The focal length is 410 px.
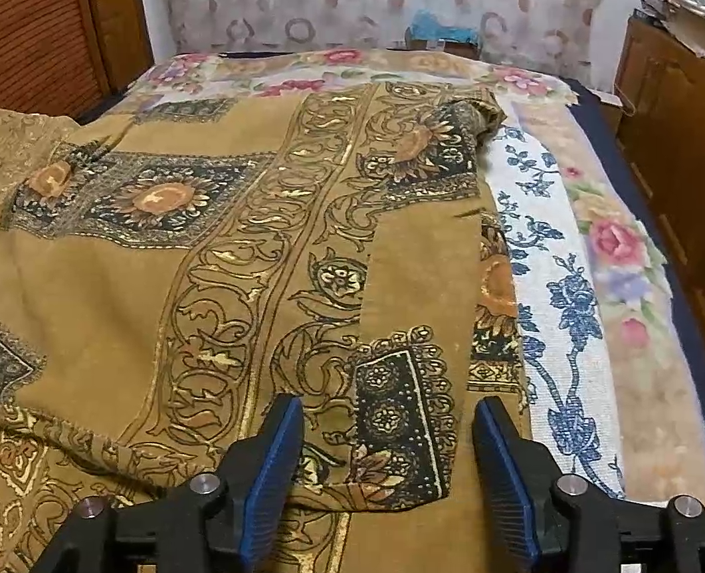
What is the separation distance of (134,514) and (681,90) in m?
1.649

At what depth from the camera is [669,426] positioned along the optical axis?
1.262ft

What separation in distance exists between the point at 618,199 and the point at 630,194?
7.7 cm

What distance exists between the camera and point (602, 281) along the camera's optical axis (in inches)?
21.42

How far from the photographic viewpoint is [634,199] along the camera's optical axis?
0.731 m

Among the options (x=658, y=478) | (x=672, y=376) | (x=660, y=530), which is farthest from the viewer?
(x=672, y=376)

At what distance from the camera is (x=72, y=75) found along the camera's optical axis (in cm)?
96.3

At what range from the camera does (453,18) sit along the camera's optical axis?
5.068ft

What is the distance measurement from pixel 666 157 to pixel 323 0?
1609 millimetres

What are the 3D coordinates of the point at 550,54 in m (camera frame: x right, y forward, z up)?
(0.866, 1.510, 1.073)

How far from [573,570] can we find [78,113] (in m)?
1.487

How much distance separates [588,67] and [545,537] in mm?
2077

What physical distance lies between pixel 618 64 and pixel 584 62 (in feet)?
0.616

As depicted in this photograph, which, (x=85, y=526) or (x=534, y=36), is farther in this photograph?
(x=534, y=36)

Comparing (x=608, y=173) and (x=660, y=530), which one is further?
(x=608, y=173)

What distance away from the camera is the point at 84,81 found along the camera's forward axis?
1026 mm

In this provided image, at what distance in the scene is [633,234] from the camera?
2.025 ft

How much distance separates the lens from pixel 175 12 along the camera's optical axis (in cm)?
170.9

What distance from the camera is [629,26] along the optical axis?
1288 millimetres

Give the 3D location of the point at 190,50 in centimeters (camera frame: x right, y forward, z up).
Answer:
(-91.0, 187.7, 128.7)

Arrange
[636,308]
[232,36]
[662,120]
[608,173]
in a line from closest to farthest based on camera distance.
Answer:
[636,308]
[608,173]
[662,120]
[232,36]

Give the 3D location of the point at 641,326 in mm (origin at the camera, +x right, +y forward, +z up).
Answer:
(412, 488, -54)

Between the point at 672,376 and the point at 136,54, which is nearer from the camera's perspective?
the point at 672,376
